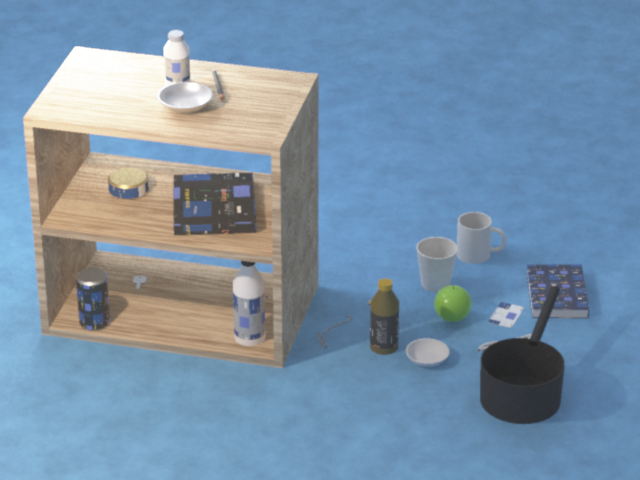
How far is pixel (226, 356) from where the picture was taken? Roughly is fine. 15 ft.
How far is the cup located at (436, 262) from where the picture was taken? Roughly is fine. 15 ft.
How far is the can located at (128, 183) from where the picture was taken? Roughly is fine. 15 ft.
How far is the card located at (506, 315) from where the picture was taken? Roughly is fine. 15 ft.
How far is the bowl located at (185, 97) from where the picture was taken? Roughly is fine. 14 ft.
How far is pixel (540, 309) from where the picture was taken? Roughly is fine. 15 ft.
How far does pixel (183, 200) lie from the point of view of this shot? Roughly is fine. 15 ft, roughly.
Is pixel (592, 57) nearer than 50 ft to the camera or not? Write 1 for yes and 0 for no. 1
